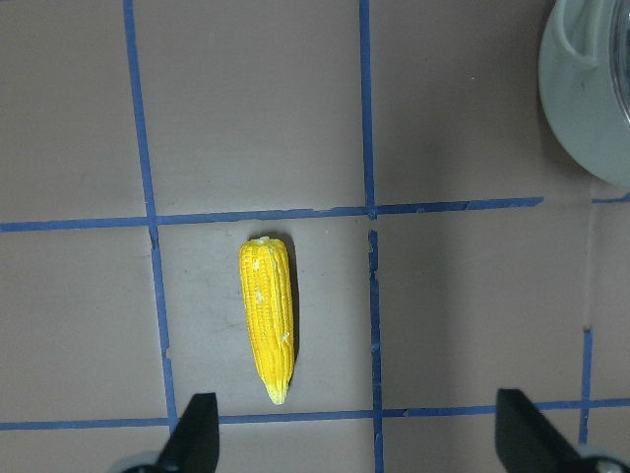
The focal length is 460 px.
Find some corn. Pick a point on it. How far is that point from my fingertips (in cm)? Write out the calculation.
Where the fingertips would meet: pixel (352, 401), depth: about 16.0 cm
Corn: pixel (263, 260), depth: about 45.5 cm
Ahead = object depth - fingertip depth = 45.5 - 16.0 = 29.5 cm
Right of the fingertips: about -6.8 cm
Down from the fingertips: about -3.4 cm
Total distance = sqrt(ahead^2 + right^2 + down^2) = sqrt(29.5^2 + (-6.8)^2 + (-3.4)^2) = 30.5 cm
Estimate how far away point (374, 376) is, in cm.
52.6
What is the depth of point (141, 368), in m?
0.527
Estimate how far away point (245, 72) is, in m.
0.470
